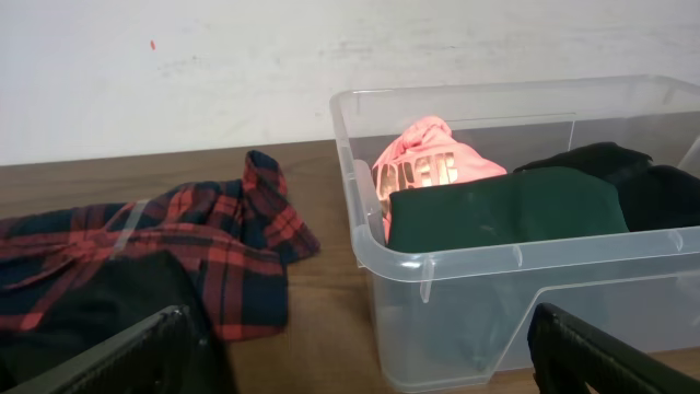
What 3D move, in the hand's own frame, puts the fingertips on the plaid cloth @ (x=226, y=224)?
left 11.9 cm, down 9.8 cm, forward 21.9 cm

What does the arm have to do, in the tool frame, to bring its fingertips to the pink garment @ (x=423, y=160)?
right 7.4 cm, down 5.5 cm, forward 27.8 cm

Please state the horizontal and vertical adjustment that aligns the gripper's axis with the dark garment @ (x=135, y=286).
left 15.5 cm, down 9.5 cm

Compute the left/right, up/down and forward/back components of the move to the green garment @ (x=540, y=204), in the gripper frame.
right 14.7 cm, down 5.3 cm, forward 17.5 cm

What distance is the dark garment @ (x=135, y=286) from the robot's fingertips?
22.1 cm

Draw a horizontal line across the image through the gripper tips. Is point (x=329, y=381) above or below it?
below

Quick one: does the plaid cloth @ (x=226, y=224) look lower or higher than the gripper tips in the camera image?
higher

